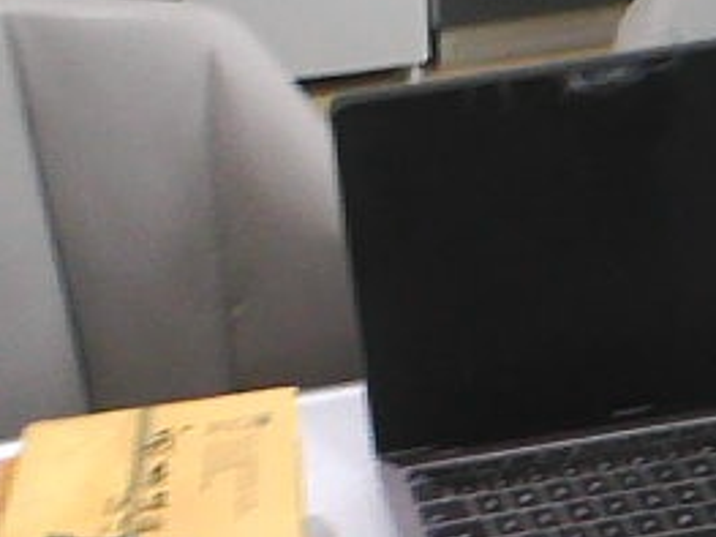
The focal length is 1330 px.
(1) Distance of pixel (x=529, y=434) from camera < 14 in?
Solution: No.
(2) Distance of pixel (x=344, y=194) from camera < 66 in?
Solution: Yes.
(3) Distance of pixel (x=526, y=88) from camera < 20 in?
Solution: No.
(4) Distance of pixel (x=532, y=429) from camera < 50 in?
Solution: Yes.
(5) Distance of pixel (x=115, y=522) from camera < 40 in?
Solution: Yes.
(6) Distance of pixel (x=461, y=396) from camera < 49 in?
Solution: Yes.
